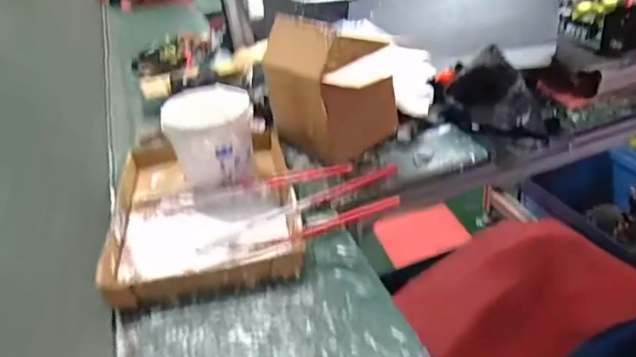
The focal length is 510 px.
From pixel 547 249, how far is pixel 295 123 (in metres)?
0.747

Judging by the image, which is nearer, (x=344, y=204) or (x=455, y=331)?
(x=344, y=204)

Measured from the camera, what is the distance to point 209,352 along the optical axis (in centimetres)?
51.1

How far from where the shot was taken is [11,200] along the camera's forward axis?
1.171 m

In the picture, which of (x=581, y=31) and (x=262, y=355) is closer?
(x=262, y=355)

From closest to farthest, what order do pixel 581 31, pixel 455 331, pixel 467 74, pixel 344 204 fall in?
pixel 344 204 → pixel 467 74 → pixel 581 31 → pixel 455 331

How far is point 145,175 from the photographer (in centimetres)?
81.5

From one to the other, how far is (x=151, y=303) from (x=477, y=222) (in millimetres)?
1450

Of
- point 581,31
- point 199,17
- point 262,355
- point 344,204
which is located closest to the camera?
point 262,355

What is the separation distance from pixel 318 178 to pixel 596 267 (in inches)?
32.32

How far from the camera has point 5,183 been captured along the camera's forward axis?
3.841 feet

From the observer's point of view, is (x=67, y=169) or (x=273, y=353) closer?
(x=273, y=353)

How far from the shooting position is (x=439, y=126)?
833mm

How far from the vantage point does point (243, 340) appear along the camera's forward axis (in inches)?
20.63

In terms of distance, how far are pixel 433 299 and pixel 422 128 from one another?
0.509 meters

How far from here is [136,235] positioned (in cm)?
67.8

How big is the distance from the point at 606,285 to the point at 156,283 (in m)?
1.004

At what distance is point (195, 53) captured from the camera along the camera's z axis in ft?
3.754

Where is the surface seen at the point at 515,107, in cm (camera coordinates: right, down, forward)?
(30.3, -10.8, 78.6)

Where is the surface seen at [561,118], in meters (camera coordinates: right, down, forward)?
(0.385, -0.095, 0.813)

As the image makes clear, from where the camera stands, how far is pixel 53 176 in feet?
3.879

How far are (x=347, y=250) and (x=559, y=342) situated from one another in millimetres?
733

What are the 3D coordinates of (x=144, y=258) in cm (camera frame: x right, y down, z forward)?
(-22.4, 10.3, 66.3)
